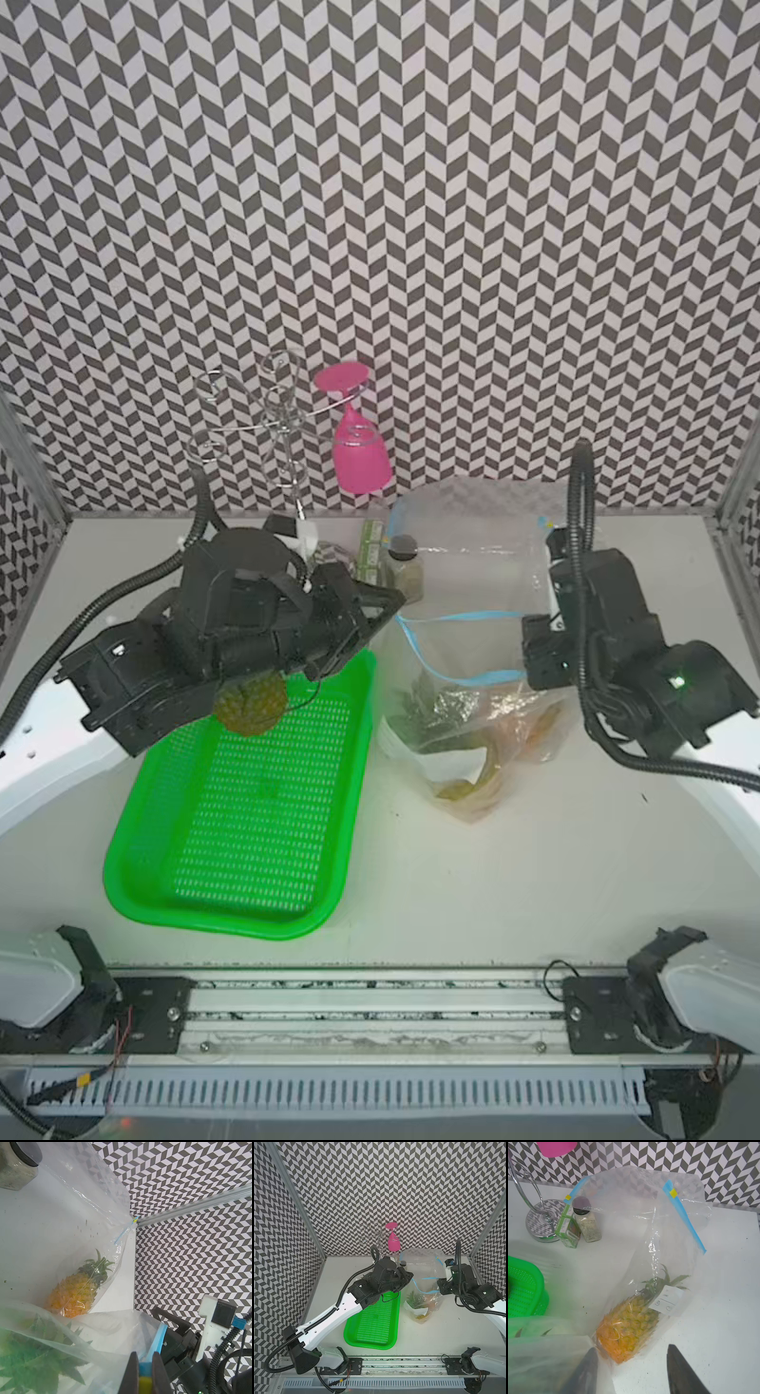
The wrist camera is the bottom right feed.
Which one, up or down in the camera frame, makes the tool point straight at the spice jar at column 588, row 1225?
up
Check: the green carton at column 568, row 1231 lies to the left of the end effector? True or false?
True.
The spice jar at column 588, row 1225, left of the hand or right of it?
left
Up-down offset from the TCP line to the green carton at column 568, row 1231, per the wrist camera? I need it in centimetres. Use signs: + is up.
1.3
From the tips of the fingers, how far forward along the approach axis is the spice jar at column 588, row 1225? I need it in centimetres.
32.3
Would moving the gripper 20 centimeters in its pointing direction leave it still before the green carton at column 568, row 1231? True or false?
True.
